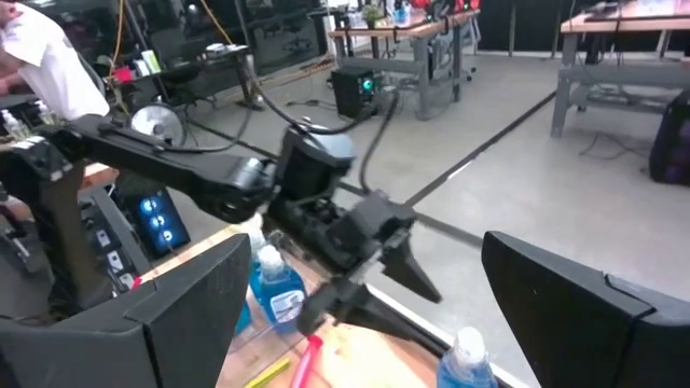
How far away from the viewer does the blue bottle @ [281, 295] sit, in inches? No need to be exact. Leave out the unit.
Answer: 22
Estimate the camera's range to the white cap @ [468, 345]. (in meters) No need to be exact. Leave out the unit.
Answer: 0.36
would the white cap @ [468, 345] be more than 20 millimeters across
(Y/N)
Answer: Y
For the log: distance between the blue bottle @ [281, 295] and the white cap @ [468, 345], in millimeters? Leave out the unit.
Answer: 306
